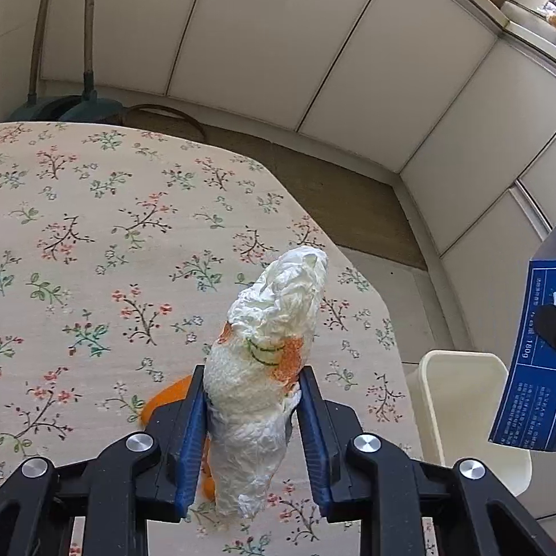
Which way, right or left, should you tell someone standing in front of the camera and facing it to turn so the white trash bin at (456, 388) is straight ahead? left
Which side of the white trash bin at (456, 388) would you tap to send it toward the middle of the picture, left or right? right
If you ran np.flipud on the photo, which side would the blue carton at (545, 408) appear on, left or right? right
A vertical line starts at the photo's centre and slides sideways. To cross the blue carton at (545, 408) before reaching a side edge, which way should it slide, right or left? right
